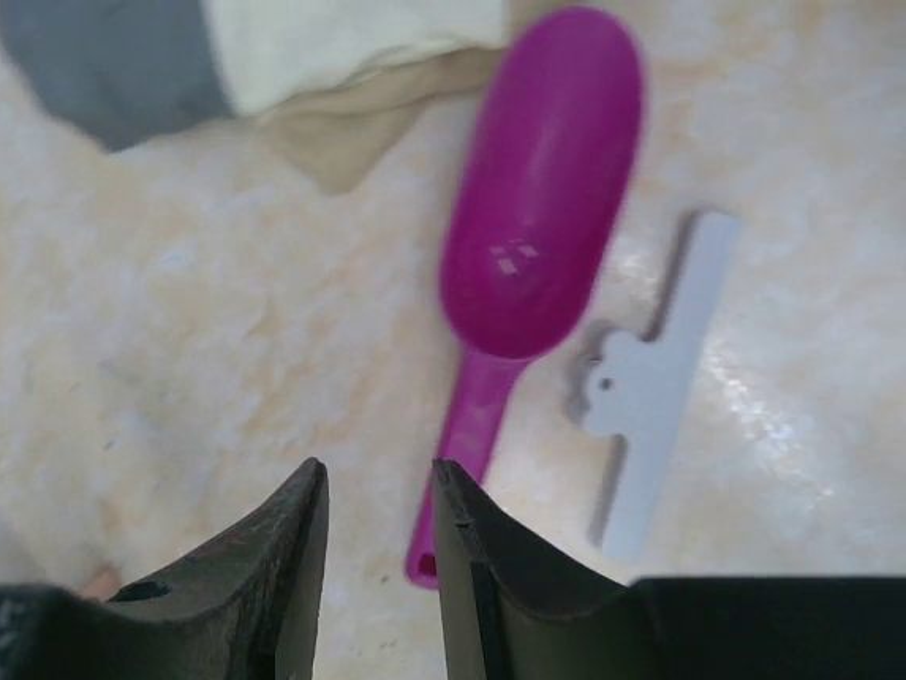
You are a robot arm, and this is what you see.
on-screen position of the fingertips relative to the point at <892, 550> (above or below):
above
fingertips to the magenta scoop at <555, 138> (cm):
13.5
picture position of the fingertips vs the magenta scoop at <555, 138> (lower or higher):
lower
